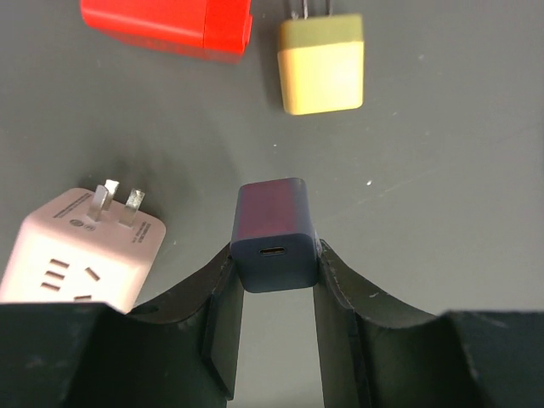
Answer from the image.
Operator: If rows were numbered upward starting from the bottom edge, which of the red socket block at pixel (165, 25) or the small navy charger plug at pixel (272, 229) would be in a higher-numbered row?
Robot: the red socket block
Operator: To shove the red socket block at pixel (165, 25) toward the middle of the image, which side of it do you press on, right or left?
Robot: left
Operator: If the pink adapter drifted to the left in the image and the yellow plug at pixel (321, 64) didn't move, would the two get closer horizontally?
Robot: no
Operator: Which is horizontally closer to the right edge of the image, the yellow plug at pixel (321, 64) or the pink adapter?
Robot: the yellow plug
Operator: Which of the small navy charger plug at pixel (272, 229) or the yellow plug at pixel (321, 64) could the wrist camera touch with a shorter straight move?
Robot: the small navy charger plug
